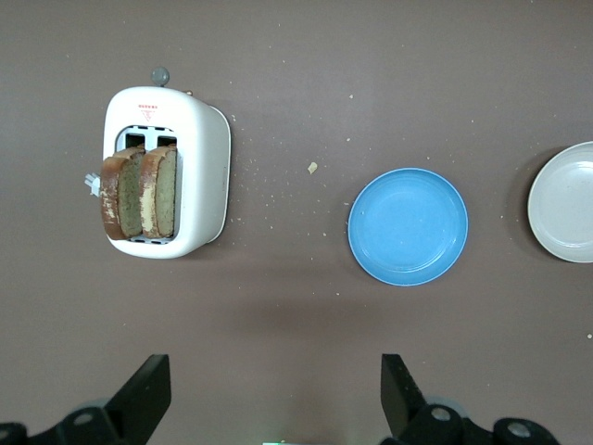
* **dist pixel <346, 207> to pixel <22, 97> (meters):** 0.583
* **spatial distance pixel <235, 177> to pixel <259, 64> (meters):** 0.189
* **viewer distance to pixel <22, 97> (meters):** 0.606
